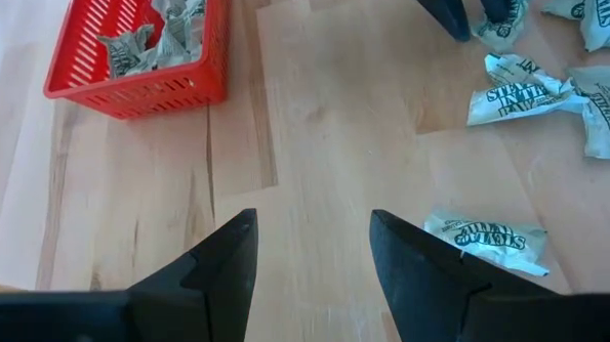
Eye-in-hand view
Determine if the end effector, advanced 2 centimetres along its pointing direction, would still be short of the green-and-white packet at 505,244. Answer yes or no. Yes.
Tell me the sideways distance I'd have to cover to line up with the green-and-white packet at 505,244. Reply in plain English. Roughly 9.5 centimetres to the right.
I want to point straight at the green-and-white packet at 505,244. In my camera view, up or down? Reply in plain English. Down in the wrist-cam view.
how much to move the arm left or right and up or down so it lines up with the red basket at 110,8
Reply in plain English. It needs 15.2 centimetres to the left and 8.5 centimetres up.
Let me know the depth of the red basket. Reply in plain English. Maybe 26.6 centimetres.
